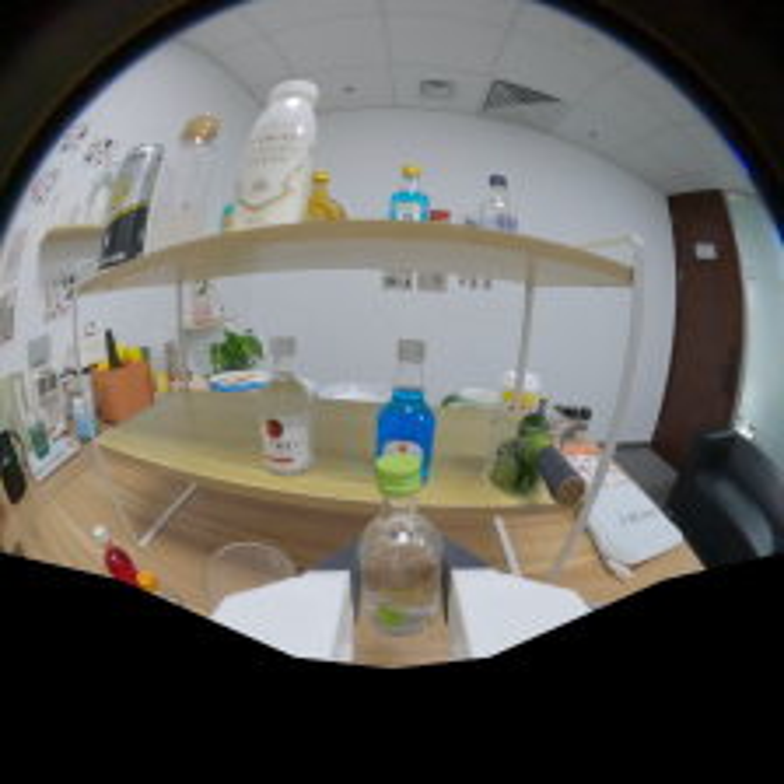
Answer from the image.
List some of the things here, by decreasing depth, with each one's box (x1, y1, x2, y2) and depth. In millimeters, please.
green potted plant: [210, 329, 262, 374]; 1343 mm
two-tier wooden shelf: [80, 220, 640, 511]; 259 mm
small yellow bottle: [308, 172, 346, 220]; 252 mm
blue liquid bottle: [388, 164, 430, 220]; 237 mm
clear glass liquor bottle: [480, 175, 518, 231]; 235 mm
white bottle: [259, 336, 312, 476]; 196 mm
blue liquid bottle: [374, 340, 438, 483]; 191 mm
clear glass bowl: [203, 542, 298, 609]; 165 mm

